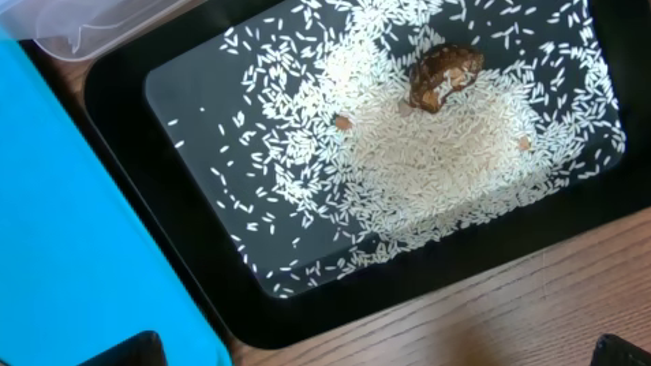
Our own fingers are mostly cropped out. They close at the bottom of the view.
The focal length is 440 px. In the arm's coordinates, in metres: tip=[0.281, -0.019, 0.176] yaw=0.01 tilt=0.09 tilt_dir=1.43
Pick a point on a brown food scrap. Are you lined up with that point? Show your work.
Brown food scrap: at (451, 62)
Spot straight below the gripper: (373, 152)
Offset right in the picture ≈ 0.040 m
Offset up in the picture ≈ 0.053 m
Picture right, in the arm's axes = (cos(yaw), sin(yaw)) = (cos(0.01), sin(0.01)) = (1.000, 0.010)
Picture up, in the arm's axes = (-sin(yaw), cos(yaw)) = (-0.010, 1.000)
Move = offset right × picture right + offset up × picture up = 0.040 × (1.000, 0.010) + 0.053 × (-0.010, 1.000) = (0.039, 0.053) m
Goal = tip + move = (0.281, -0.019) + (0.039, 0.053) = (0.320, 0.034) m
Distance to move = √(0.039² + 0.053²) = 0.066 m
Lined up (within 0.02 m)? 0.066 ≥ 0.02, so no
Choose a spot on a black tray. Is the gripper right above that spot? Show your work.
Black tray: at (272, 321)
Spot straight below the gripper: (373, 152)
Offset right in the picture ≈ -0.066 m
Offset up in the picture ≈ -0.109 m
Picture right, in the arm's axes = (cos(yaw), sin(yaw)) = (cos(0.01), sin(0.01)) = (1.000, 0.010)
Picture up, in the arm's axes = (-sin(yaw), cos(yaw)) = (-0.010, 1.000)
Move = offset right × picture right + offset up × picture up = -0.066 × (1.000, 0.010) + (-0.109) × (-0.010, 1.000) = (-0.065, -0.110) m
Goal = tip + move = (0.281, -0.019) + (-0.065, -0.110) = (0.216, -0.129) m
Distance to move = √((-0.065)² + (-0.110)²) = 0.128 m
Lined up (within 0.02 m)? 0.128 ≥ 0.02, so no
